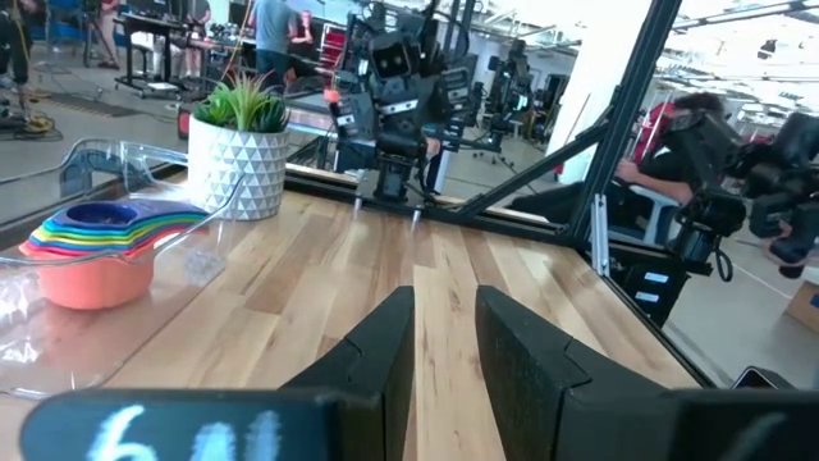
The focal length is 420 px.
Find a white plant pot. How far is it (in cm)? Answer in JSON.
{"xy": [228, 153], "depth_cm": 53.6}
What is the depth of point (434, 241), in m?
0.67
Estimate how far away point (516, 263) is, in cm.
65.8
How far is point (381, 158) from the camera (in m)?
0.72
